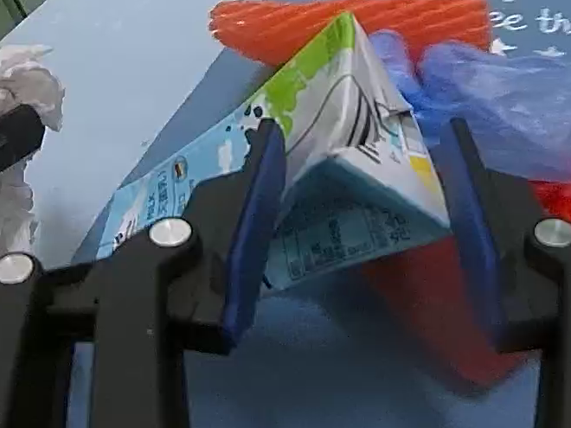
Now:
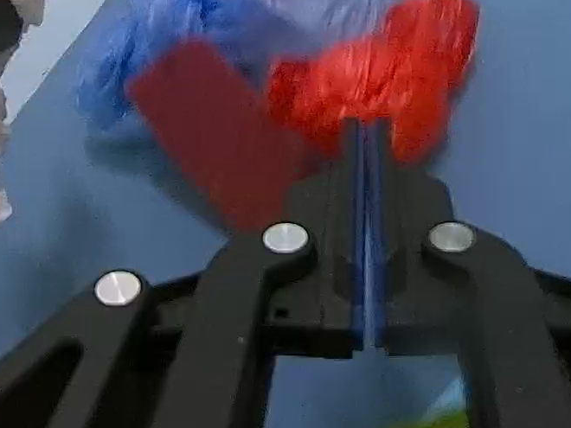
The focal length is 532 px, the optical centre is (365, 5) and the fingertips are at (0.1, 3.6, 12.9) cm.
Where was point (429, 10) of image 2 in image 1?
out of view
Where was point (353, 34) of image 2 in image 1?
out of view
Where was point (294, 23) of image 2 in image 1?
[531, 144]
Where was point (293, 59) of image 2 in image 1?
[543, 187]
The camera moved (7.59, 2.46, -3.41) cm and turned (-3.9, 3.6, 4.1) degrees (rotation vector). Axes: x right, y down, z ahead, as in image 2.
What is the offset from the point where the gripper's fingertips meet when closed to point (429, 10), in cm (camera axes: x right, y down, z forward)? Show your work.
Same point in image 1: out of view, so can't triangulate
Depth by eye: about 20.9 cm
Right of the camera = (x - centre x) * depth / focal length = (429 - 365) * 20.9 / 532 = 2.5 cm
Down from the camera = (y - centre y) * depth / focal length = (10 - 5) * 20.9 / 532 = 0.2 cm
From the fingertips = (right, down, depth) - fingertips = (2.5, 0.2, 20.9) - (0.1, 3.6, 12.9) = (2.4, -3.4, 8.0) cm
Between the fingers? no
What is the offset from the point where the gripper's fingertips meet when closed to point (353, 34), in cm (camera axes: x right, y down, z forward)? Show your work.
Same point in image 1: out of view, so can't triangulate
Depth by eye: about 20.3 cm
Right of the camera = (x - centre x) * depth / focal length = (353 - 365) * 20.3 / 532 = -0.5 cm
Down from the camera = (y - centre y) * depth / focal length = (34 - 5) * 20.3 / 532 = 1.1 cm
From the fingertips = (right, down, depth) - fingertips = (-0.5, 1.1, 20.3) - (0.1, 3.6, 12.9) = (-0.6, -2.5, 7.4) cm
Between the fingers? no
